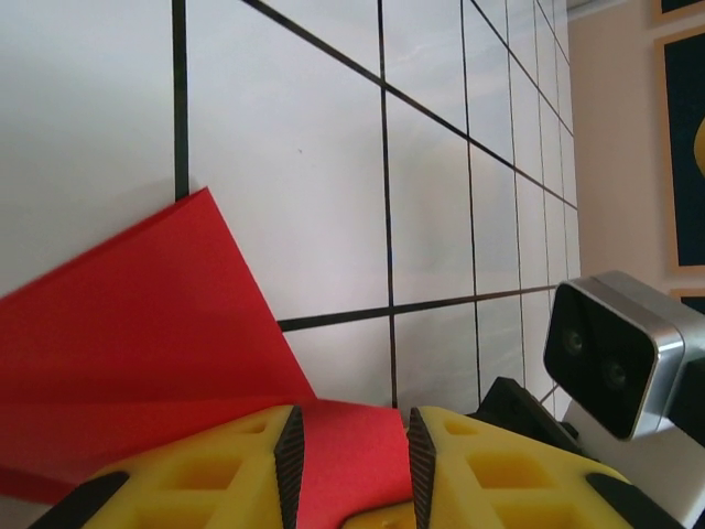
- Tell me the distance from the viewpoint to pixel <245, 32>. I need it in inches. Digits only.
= 5.1
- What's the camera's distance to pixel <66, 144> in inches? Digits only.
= 3.5
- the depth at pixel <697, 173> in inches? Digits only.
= 22.5
